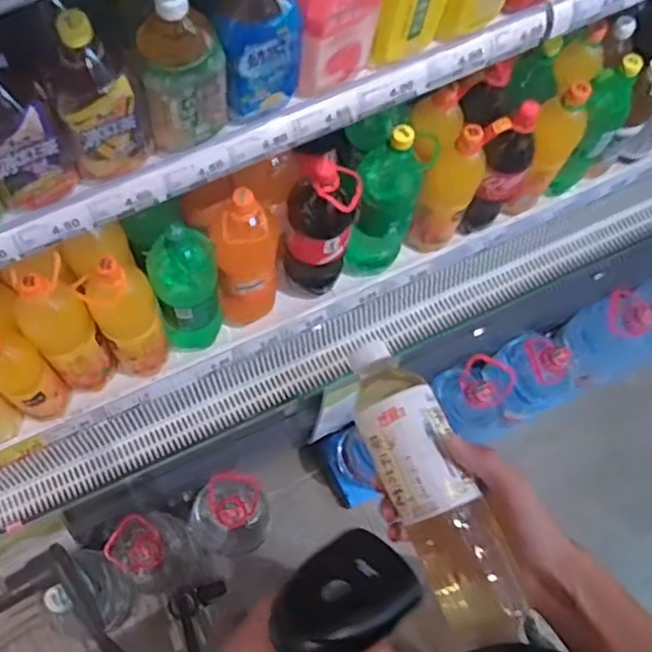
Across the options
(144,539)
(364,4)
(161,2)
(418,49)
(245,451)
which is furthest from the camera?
(245,451)

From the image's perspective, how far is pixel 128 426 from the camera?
113.9 cm

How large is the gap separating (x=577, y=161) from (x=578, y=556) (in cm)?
87.3

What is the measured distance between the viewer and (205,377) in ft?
3.757

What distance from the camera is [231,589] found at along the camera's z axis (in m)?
1.293

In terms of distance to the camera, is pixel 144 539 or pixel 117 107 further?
pixel 144 539

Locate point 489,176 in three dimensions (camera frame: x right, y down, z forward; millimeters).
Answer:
(242, -222, 1108)

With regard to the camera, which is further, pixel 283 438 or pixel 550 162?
pixel 283 438

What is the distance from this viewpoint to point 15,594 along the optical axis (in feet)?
1.703

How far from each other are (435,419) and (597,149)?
0.885 meters

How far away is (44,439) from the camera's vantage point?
1.063 meters

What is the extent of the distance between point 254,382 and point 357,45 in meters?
0.590

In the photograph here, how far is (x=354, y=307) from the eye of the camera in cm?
121.7

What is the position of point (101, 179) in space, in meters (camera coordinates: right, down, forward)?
(-0.276, -0.170, 0.783)

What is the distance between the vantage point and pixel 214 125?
0.802 meters

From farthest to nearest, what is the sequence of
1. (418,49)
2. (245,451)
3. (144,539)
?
1. (245,451)
2. (144,539)
3. (418,49)

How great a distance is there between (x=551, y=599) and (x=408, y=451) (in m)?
0.146

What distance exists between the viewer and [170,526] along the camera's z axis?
4.134 feet

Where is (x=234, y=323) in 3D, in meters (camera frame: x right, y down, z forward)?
(-0.167, 0.005, 1.123)

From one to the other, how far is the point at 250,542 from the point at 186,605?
0.645 feet

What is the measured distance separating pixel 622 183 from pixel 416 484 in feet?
3.511

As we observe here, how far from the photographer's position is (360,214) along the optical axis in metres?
1.069

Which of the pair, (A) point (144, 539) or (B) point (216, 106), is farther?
(A) point (144, 539)
